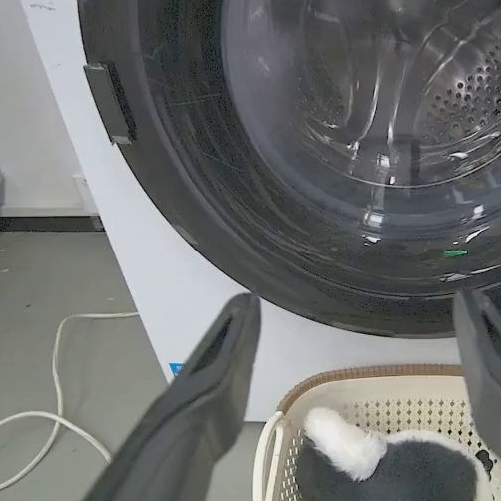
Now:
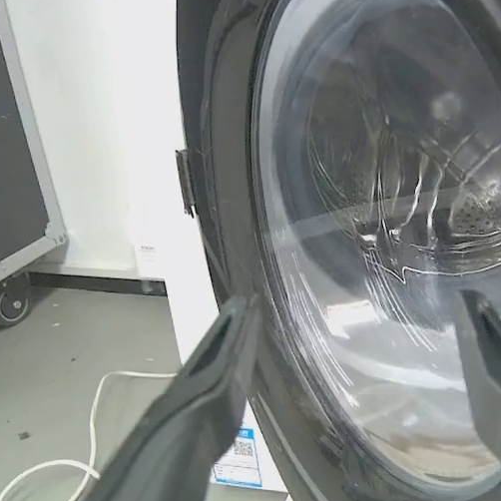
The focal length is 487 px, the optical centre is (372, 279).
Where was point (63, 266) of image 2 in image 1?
[3, 208]
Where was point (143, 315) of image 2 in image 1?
[97, 253]
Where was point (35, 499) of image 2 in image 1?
[5, 453]
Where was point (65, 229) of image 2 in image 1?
out of view
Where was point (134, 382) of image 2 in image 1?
[96, 325]
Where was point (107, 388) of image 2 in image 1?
[67, 333]
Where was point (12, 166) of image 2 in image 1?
out of view
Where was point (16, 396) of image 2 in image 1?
out of view
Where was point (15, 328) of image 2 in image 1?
out of view
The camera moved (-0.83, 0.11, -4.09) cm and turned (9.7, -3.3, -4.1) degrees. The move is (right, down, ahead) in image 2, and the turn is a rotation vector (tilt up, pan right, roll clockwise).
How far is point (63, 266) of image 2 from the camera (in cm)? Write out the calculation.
Same point in image 1: (3, 208)
Lens distortion: too large to triangulate
Estimated depth ≈ 122.7 cm
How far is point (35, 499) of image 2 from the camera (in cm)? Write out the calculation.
Same point in image 1: (5, 453)
Lens distortion: too large to triangulate
Estimated depth ≈ 68.9 cm
